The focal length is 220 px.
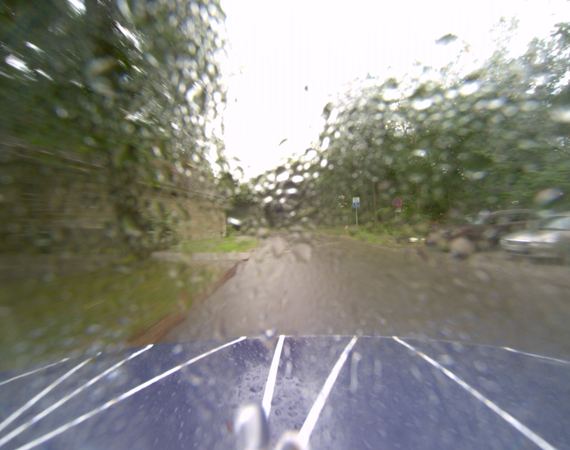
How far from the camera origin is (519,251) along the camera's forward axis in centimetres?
702

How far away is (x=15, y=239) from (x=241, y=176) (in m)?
55.7

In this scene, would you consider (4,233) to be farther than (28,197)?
No

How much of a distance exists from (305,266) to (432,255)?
620 cm

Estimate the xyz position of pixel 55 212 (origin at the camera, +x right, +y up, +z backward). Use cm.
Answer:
(-1057, 58, -1000)

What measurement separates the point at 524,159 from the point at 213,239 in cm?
2685

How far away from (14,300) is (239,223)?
58.5 m

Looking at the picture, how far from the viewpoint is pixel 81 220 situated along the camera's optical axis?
435 inches

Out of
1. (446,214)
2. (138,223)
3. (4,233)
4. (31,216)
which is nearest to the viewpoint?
(138,223)

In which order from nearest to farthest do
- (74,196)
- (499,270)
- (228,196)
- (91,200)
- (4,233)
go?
1. (499,270)
2. (4,233)
3. (74,196)
4. (91,200)
5. (228,196)

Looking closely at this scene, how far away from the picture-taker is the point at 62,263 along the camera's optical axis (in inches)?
318

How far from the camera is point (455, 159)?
100 feet

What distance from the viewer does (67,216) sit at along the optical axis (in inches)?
413

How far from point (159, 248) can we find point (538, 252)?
1585 cm

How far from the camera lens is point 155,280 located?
562 cm

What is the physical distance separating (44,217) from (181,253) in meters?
5.82

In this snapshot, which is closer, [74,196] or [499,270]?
[499,270]

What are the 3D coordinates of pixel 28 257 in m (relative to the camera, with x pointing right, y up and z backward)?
(-10.37, -1.32, -8.75)

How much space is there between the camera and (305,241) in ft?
65.1

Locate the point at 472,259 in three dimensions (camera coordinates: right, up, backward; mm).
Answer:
(7413, -1359, -8796)

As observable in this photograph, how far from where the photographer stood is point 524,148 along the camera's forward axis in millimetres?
14479

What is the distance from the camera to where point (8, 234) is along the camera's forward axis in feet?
27.7

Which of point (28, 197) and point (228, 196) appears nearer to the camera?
point (28, 197)
